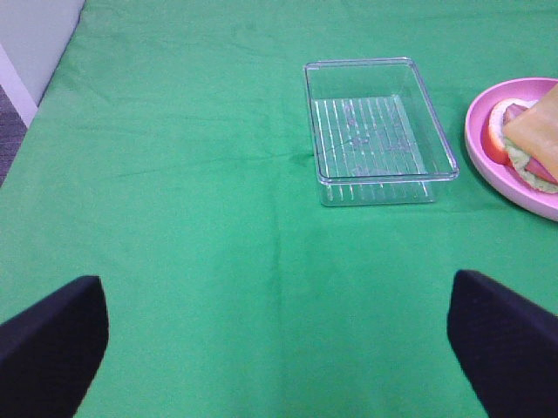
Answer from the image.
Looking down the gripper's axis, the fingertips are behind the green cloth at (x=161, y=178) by 35 cm.
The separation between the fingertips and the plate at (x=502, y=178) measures 39 cm.
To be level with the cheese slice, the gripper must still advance 34 cm.
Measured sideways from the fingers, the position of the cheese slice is 27 cm right.
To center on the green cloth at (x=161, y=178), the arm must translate left.
